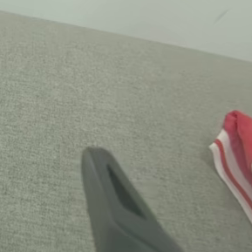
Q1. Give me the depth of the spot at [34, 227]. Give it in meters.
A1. Around 0.200 m.

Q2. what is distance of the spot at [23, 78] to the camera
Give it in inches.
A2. I'd estimate 12.0 in.

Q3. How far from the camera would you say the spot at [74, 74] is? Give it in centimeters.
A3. Around 33.2 cm.

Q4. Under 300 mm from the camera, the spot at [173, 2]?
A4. No

